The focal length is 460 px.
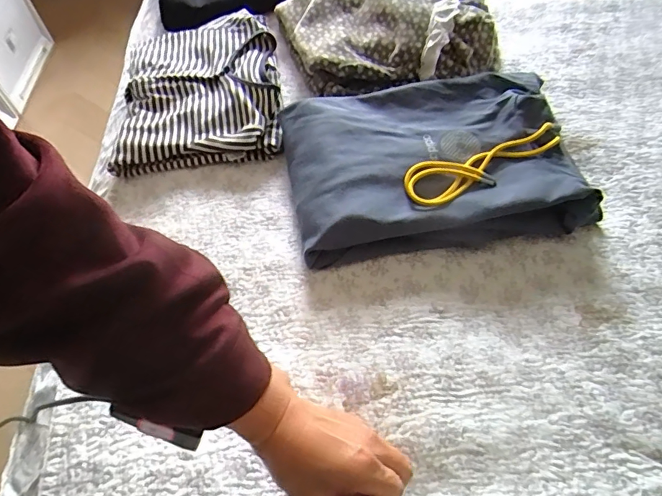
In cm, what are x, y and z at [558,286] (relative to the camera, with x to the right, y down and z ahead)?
(23.2, 4.0, 47.4)

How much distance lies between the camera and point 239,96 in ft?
1.961

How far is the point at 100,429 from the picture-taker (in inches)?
16.41

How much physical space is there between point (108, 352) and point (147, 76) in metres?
0.498

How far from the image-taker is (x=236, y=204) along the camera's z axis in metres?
0.549

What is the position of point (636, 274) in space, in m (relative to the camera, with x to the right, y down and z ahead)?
(0.318, 0.027, 0.482)

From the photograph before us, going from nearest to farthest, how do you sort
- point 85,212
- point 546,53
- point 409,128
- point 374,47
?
1. point 85,212
2. point 409,128
3. point 374,47
4. point 546,53

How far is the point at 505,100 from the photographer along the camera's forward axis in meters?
0.565

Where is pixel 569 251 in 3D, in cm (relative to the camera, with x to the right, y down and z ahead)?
(25.5, 0.4, 49.7)

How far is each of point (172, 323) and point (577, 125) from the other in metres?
0.573

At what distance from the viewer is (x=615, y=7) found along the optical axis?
750 millimetres

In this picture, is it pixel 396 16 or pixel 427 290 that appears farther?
pixel 396 16

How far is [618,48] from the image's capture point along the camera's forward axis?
710mm

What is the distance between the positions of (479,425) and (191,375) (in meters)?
0.253

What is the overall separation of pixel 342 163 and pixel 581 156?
30.9cm

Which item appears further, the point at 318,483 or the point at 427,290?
the point at 427,290

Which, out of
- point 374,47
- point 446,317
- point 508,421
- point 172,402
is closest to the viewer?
point 172,402

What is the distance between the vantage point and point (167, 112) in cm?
61.3

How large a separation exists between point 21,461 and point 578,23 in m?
0.925

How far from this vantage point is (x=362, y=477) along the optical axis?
0.320 m

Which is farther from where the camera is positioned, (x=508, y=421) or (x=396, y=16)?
(x=396, y=16)

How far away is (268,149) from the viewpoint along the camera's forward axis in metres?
0.579

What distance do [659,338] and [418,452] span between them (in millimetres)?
260
